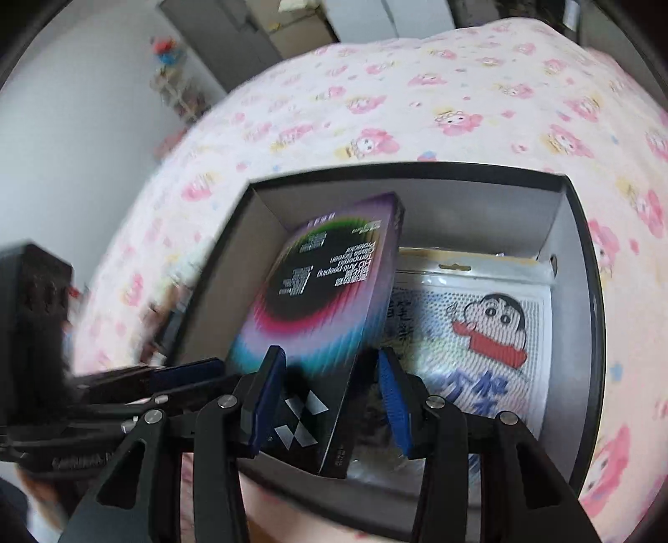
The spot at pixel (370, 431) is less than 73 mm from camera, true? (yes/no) no
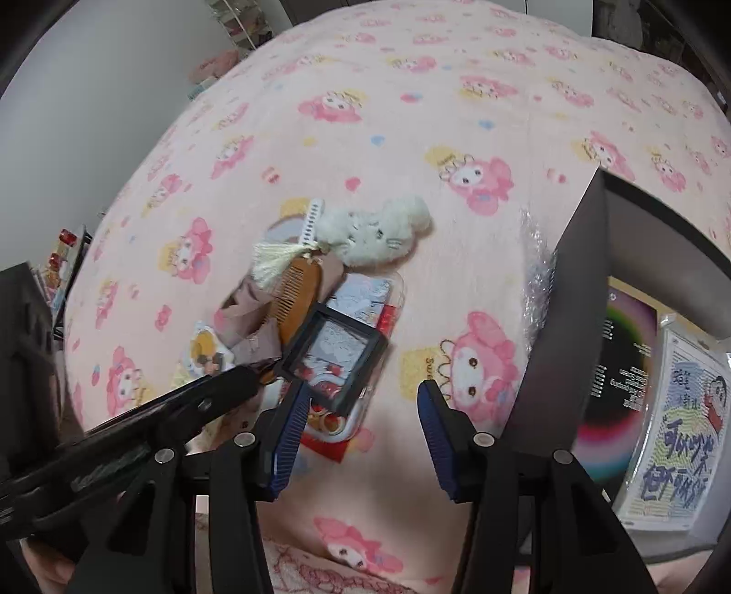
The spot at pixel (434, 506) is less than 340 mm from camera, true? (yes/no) yes
